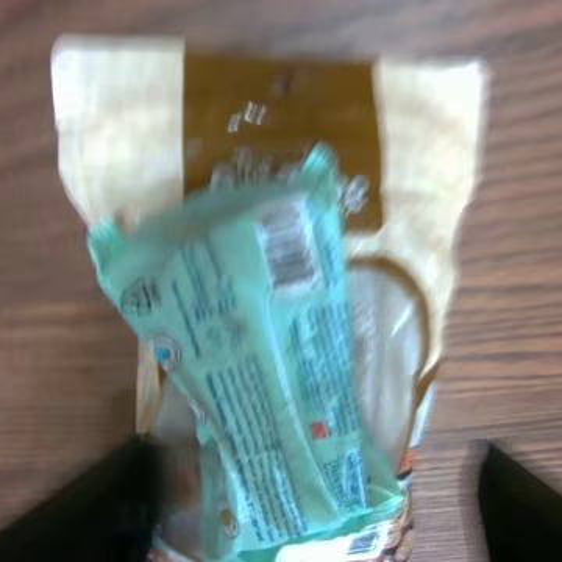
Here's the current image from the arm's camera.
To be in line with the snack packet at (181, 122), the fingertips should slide 4.6 centimetres to the left.
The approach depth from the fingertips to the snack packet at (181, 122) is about 11.4 centimetres.
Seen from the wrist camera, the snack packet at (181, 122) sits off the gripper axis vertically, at 4.4 centimetres up.
